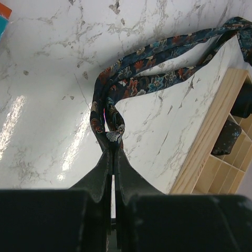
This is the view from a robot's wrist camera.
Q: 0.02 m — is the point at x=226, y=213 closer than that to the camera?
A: no
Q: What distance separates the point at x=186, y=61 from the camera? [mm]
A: approx. 405 mm
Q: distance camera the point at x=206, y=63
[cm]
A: approx. 44.5 cm
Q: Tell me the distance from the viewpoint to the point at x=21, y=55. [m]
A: approx. 0.207 m
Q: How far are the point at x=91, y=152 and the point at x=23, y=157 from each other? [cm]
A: approx. 10.3 cm
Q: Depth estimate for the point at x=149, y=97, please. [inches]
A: approx. 14.4 in
